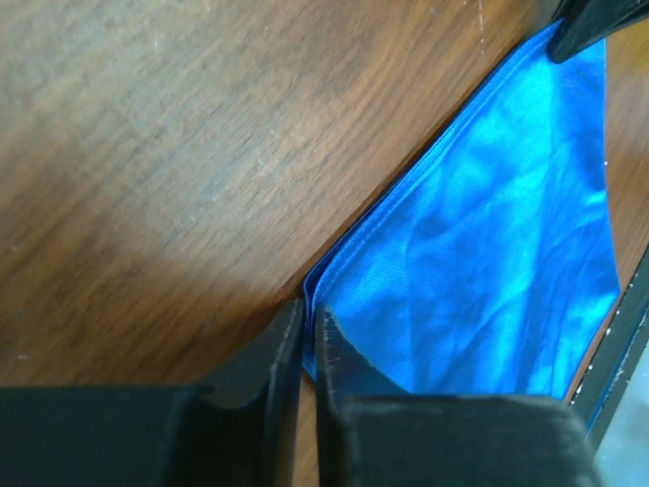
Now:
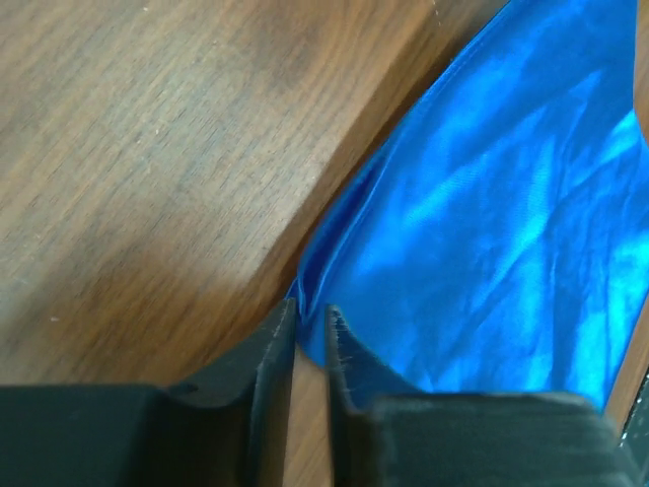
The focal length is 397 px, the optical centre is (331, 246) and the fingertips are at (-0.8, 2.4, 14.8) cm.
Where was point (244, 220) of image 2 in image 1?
[267, 245]
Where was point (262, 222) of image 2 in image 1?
[285, 248]
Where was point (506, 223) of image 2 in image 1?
[497, 274]
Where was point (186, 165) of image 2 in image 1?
[211, 174]
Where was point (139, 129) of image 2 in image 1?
[165, 124]
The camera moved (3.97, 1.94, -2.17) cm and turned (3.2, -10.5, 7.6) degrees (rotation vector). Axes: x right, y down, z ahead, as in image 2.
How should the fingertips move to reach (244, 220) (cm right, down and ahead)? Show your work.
Same point in image 1: (267, 245)
Lens distortion: small
Without the rotation = (267, 245) rotated by (-3.2, 10.5, -7.6) degrees = (342, 271)
Shift in x = 342 - 244 = 98 px
Pixels from centre = 342 - 331 = 11 px
Depth = (focal length * move right - pixels from centre * move ahead) / shift = (397 * 3.97 - 11 * (-2.17)) / 98 = (1576.09 - (-23.87)) / 98 = 1599.96 / 98 = 16.3 cm
Right of the camera = (x - centre x) * depth / focal length = (244 - 331) * 16.3 / 397 = -3.6 cm
Down from the camera = (y - centre y) * depth / focal length = (220 - 246) * 16.3 / 397 = -1.1 cm
From the fingertips = (right, down, depth) - fingertips = (-3.6, -1.1, 16.3) - (-0.8, 2.4, 14.8) = (-2.8, -3.5, 1.5) cm
Between the fingers? no
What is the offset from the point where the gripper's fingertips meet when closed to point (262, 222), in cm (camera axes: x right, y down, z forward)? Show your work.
Same point in image 1: (285, 248)
Lens distortion: small
Without the rotation = (285, 248) rotated by (-3.2, 10.5, -7.6) degrees = (360, 271)
Shift in x = 360 - 262 = 98 px
Pixels from centre = 360 - 331 = 29 px
Depth = (focal length * move right - pixels from centre * move ahead) / shift = (397 * 3.97 - 29 * (-2.17)) / 98 = (1576.09 - (-62.93)) / 98 = 1639.02 / 98 = 16.7 cm
Right of the camera = (x - centre x) * depth / focal length = (262 - 331) * 16.7 / 397 = -2.9 cm
Down from the camera = (y - centre y) * depth / focal length = (222 - 246) * 16.7 / 397 = -1.0 cm
From the fingertips = (right, down, depth) - fingertips = (-2.9, -1.0, 16.7) - (-0.8, 2.4, 14.8) = (-2.1, -3.4, 1.9) cm
Between the fingers? no
